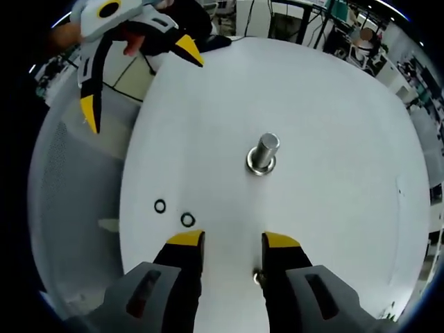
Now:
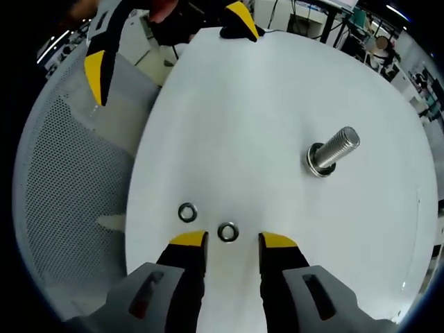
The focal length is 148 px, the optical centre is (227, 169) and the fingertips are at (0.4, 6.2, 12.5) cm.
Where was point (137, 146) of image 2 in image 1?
[124, 157]
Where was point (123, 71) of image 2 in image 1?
[107, 99]
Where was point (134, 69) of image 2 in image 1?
[115, 91]
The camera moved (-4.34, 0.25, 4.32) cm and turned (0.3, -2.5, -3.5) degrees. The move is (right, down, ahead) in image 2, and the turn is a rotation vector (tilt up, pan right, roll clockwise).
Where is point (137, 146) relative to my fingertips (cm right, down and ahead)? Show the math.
Same point in image 1: (124, 157)
Lens distortion: too large to triangulate
Depth ≈ 17.4 cm
Right of the camera ≈ -12.5 cm
Down from the camera ≈ -3.3 cm
Offset = (right, down, depth) − fingertips = (-12.5, -3.3, 17.4) − (0.4, 6.2, 12.5) = (-12.9, -9.5, 4.9) cm
Would the fingertips close on that exact spot? no
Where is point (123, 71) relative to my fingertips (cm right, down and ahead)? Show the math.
Same point in image 1: (107, 99)
Lens distortion: too large to triangulate
Depth ≈ 13.1 cm
Right of the camera ≈ -14.4 cm
Down from the camera ≈ -13.6 cm
Offset = (right, down, depth) − fingertips = (-14.4, -13.6, 13.1) − (0.4, 6.2, 12.5) = (-14.8, -19.8, 0.6) cm
Would the fingertips close on that exact spot? no
